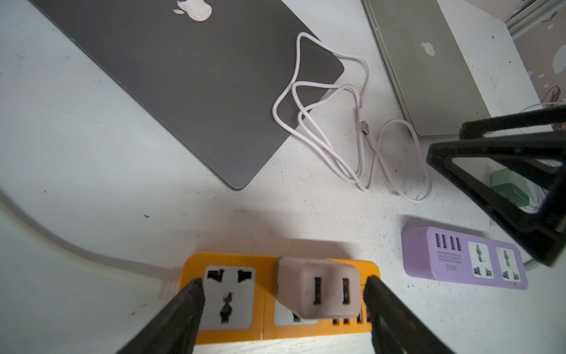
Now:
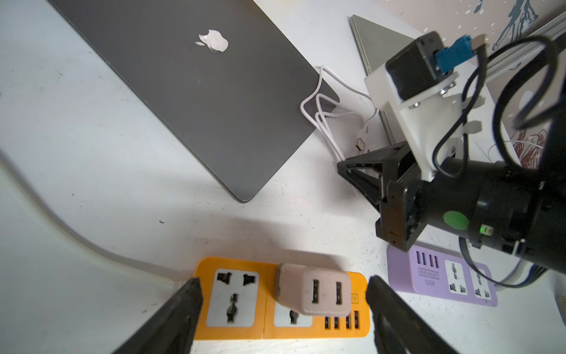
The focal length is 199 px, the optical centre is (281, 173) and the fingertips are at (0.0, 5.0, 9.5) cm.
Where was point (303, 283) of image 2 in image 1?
[302, 283]
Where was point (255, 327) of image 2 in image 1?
[253, 327]
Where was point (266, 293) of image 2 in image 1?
[265, 290]
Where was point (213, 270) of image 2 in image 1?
[203, 267]
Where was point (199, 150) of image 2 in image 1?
[183, 134]
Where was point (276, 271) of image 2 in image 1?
[274, 266]
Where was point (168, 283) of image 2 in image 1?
[156, 282]
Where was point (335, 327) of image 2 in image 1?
[345, 322]
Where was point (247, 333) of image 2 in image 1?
[244, 334]
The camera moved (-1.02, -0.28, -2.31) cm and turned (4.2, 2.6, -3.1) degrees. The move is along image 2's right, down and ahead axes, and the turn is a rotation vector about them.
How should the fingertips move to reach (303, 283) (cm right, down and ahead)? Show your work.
Same point in image 1: (302, 283)
Lens distortion: small
With the camera's turn undone = (302, 283) rotated by (-4.2, -2.6, 3.1) degrees = (287, 303)
Parallax in y = 303 - 283 = 20 px
Pixels from centre = 303 - 173 = 130 px
Depth = (focal length × move down - pixels from centre × move ahead) / parallax = (199 × (-0.28) - 130 × (-2.31)) / 20 = (-55.72 - (-300.3)) / 20 = 244.58 / 20 = 12.2 cm
Right of the camera ≈ 1.3 cm
Down from the camera ≈ 6.3 cm
From the fingertips = (right, down, depth) - fingertips = (1.3, 6.3, 12.2) - (0.0, 5.0, 9.5) = (1.3, 1.3, 2.7) cm
Is that point where the fingertips would close? no
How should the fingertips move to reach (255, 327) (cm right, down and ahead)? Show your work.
Same point in image 1: (253, 327)
Lens distortion: small
With the camera's turn undone = (253, 327) rotated by (-4.2, -2.6, 3.1) degrees = (232, 351)
Parallax in y = 351 - 327 = 24 px
Pixels from centre = 351 - 173 = 178 px
Depth = (focal length × move down - pixels from centre × move ahead) / parallax = (199 × (-0.28) - 178 × (-2.31)) / 24 = (-55.72 - (-411.18)) / 24 = 355.46 / 24 = 14.8 cm
Right of the camera ≈ -1.9 cm
Down from the camera ≈ 10.7 cm
From the fingertips = (right, down, depth) - fingertips = (-1.9, 10.7, 14.8) - (0.0, 5.0, 9.5) = (-1.9, 5.7, 5.3) cm
Is that point where the fingertips would close? no
